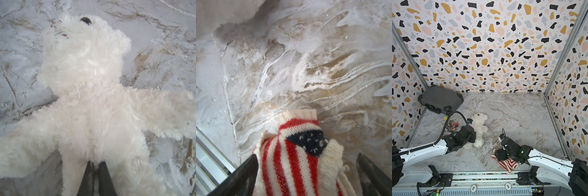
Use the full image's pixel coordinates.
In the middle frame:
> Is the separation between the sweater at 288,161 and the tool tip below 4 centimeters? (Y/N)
Y.
